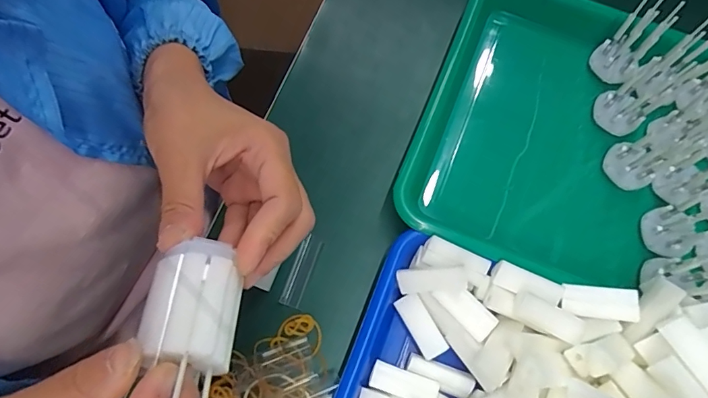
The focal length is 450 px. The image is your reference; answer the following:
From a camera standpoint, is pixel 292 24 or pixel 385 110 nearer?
pixel 385 110

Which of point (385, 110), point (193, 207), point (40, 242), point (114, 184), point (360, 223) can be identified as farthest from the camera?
point (385, 110)

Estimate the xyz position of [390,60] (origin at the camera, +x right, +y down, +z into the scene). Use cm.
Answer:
(3.4, -12.7, 41.2)

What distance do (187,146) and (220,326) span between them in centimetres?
9.4

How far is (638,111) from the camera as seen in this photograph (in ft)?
1.178

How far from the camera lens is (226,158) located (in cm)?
24.4

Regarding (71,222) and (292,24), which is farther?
(292,24)

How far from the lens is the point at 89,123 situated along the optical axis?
25.5cm

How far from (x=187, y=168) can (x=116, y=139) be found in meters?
0.077

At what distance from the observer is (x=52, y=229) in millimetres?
258

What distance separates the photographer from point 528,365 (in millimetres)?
262

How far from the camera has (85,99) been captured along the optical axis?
24.8 cm

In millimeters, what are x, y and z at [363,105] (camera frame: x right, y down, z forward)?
(8, -83, 397)

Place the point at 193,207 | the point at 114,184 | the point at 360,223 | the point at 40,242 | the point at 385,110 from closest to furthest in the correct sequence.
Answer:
the point at 193,207 < the point at 40,242 < the point at 114,184 < the point at 360,223 < the point at 385,110

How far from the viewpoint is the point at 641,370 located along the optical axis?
0.279m

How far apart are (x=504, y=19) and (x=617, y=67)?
4.11 inches

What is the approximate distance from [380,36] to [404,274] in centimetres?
23.9

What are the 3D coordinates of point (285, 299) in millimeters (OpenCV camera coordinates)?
(-50, 74, 330)

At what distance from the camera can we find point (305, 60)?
413mm

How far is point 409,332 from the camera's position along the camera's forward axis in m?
0.314

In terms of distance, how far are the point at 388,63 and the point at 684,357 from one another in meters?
0.309

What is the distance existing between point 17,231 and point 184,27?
6.24 inches

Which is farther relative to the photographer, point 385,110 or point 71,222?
point 385,110
